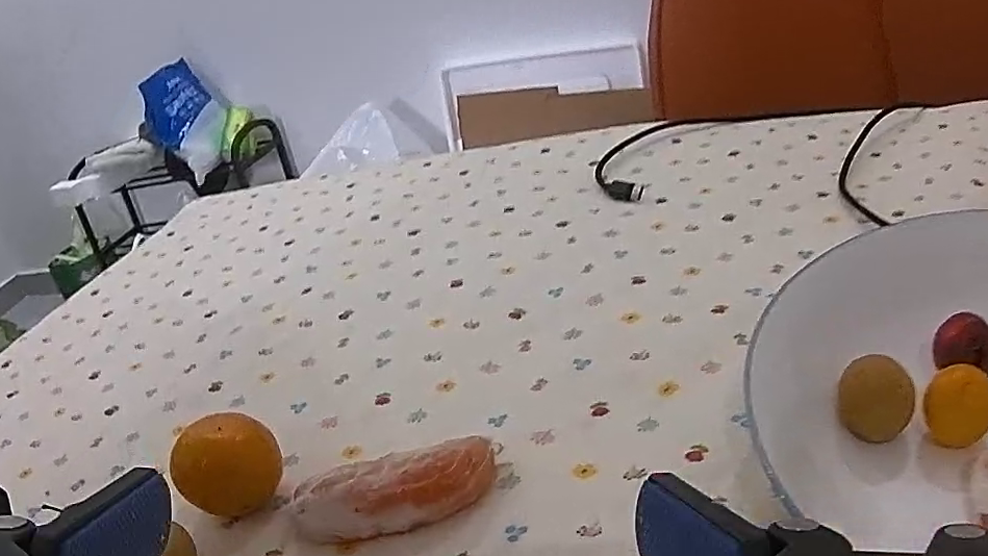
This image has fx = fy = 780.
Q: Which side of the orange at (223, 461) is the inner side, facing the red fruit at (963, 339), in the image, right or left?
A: right
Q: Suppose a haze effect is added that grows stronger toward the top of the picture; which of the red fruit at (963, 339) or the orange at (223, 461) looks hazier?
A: the red fruit
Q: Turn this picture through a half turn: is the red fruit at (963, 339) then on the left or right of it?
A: left
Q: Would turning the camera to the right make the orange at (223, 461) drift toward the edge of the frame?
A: yes
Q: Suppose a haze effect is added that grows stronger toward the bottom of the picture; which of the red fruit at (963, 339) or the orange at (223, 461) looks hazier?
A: the orange
